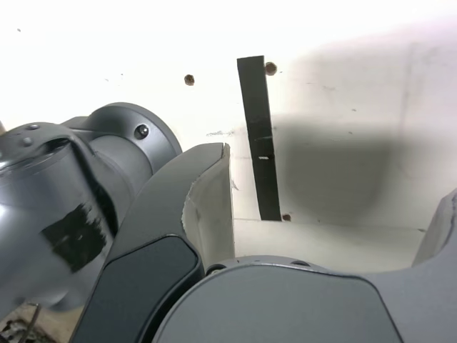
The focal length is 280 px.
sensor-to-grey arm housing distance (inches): 6
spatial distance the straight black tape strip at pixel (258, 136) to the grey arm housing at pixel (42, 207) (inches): 6
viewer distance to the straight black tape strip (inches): 9
